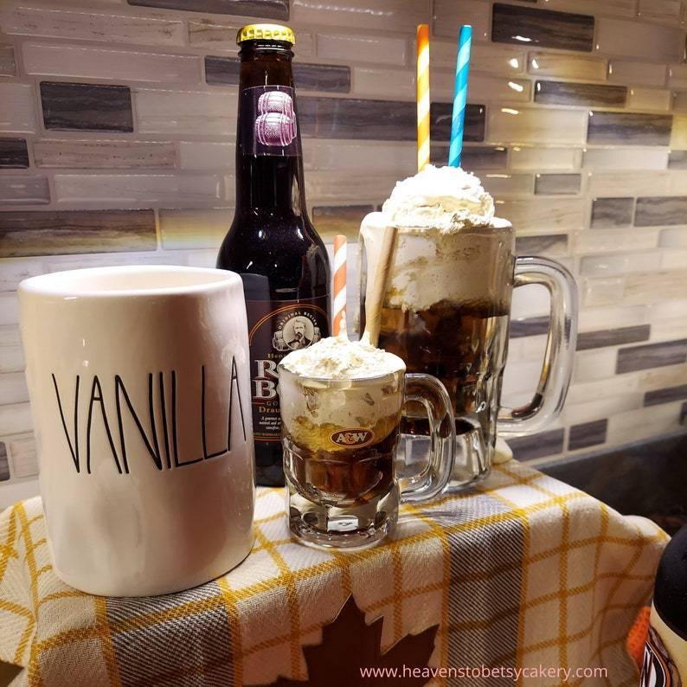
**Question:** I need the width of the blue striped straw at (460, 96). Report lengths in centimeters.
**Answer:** 0.7 centimeters

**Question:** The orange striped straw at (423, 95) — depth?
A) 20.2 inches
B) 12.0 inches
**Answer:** A

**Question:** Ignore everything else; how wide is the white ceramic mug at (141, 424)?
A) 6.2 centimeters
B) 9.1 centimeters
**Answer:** B

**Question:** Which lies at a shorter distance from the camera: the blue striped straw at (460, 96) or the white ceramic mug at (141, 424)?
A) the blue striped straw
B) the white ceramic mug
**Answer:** B

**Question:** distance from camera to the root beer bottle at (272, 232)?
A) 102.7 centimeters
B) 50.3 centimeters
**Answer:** B

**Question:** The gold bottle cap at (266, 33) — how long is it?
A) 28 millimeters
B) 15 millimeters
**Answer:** A

